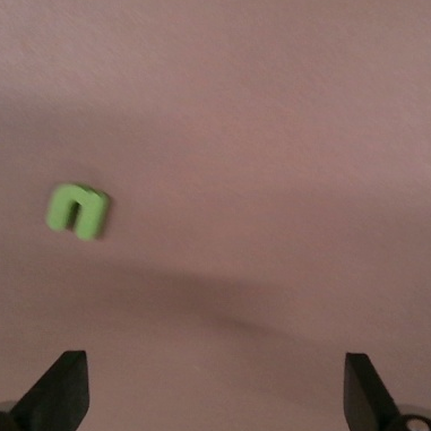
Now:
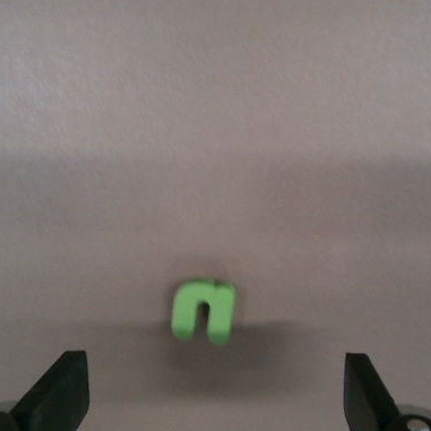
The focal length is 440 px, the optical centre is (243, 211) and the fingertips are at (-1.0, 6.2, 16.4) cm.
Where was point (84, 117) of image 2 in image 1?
[6, 28]
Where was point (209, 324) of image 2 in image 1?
[78, 220]
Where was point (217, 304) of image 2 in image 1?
[88, 205]
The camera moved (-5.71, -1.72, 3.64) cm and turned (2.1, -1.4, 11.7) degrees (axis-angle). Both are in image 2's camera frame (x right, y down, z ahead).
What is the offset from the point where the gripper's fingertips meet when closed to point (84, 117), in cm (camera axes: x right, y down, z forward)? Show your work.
Same point in image 1: (6, 28)
Lens distortion: small
Corrected for the turn = (6, 28) rotated by (-2.1, 1.4, -11.7) degrees = (-7, 98)
Disparity in x = -7 − 84 = -91 px
Pixels from centre = -7 − 243 = -250 px
Depth = (focal length × move right − pixels from centre × move ahead) / disparity = (440 × (-5.71) − (-250) × 3.64) / (-91) = (-2512.4 − (-910)) / (-91) = -1602.4 / (-91) = 17.6 cm
Right of the camera = (x − centre x) × depth / focal length = (84 − 243) × 17.6 / 440 = -6.4 cm
Down from the camera = (y − centre y) × depth / focal length = (117 − 211) × 17.6 / 440 = -3.8 cm
Offset = (right, down, depth) − fingertips = (-6.4, -3.8, 17.6) − (-1.0, 6.2, 16.4) = (-5.4, -10.0, 1.2) cm
Between the fingers? no
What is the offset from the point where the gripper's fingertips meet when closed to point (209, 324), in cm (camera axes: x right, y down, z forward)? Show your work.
Same point in image 1: (78, 220)
Lens distortion: small
Corrected for the turn = (78, 220) rotated by (-2.1, 1.4, -11.7) degrees = (96, 268)
Disparity in x = 96 − 209 = -113 px
Pixels from centre = 96 − 243 = -147 px
Depth = (focal length × move right − pixels from centre × move ahead) / disparity = (440 × (-5.71) − (-147) × 3.64) / (-113) = (-2512.4 − (-535.08)) / (-113) = -1977.32 / (-113) = 17.5 cm
Right of the camera = (x − centre x) × depth / focal length = (209 − 243) × 17.5 / 440 = -1.4 cm
Down from the camera = (y − centre y) × depth / focal length = (324 − 211) × 17.5 / 440 = 4.5 cm
Offset = (right, down, depth) − fingertips = (-1.4, 4.5, 17.5) − (-1.0, 6.2, 16.4) = (-0.4, -1.7, 1.1) cm
Between the fingers? maybe
